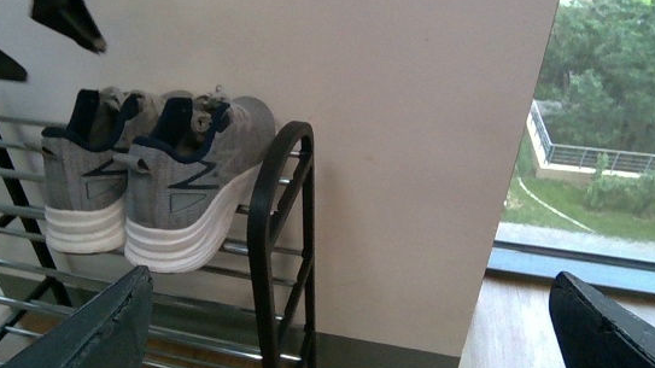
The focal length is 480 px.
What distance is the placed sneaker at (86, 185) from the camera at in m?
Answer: 0.427
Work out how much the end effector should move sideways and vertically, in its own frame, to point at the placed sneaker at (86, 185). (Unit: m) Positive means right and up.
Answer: -0.211, -0.151
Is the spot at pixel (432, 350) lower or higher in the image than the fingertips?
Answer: lower
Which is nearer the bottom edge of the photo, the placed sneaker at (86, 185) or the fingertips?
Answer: the fingertips
